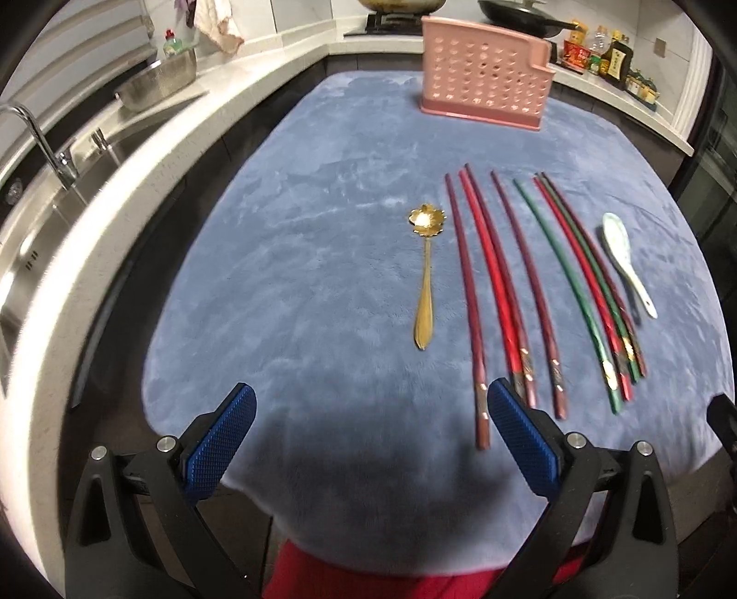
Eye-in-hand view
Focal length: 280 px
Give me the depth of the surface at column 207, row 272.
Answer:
21.9 centimeters from the camera.
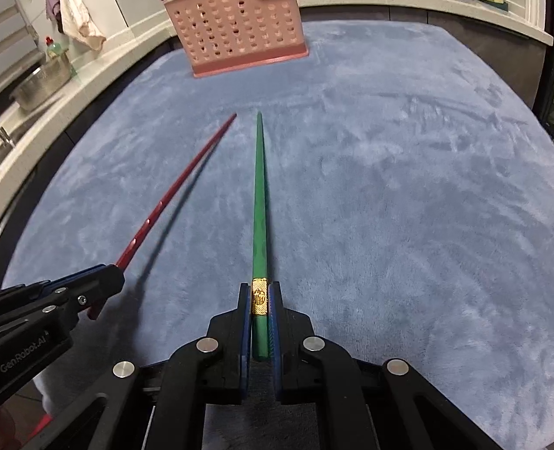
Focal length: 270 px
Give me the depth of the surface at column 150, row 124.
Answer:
31.4 centimeters from the camera.
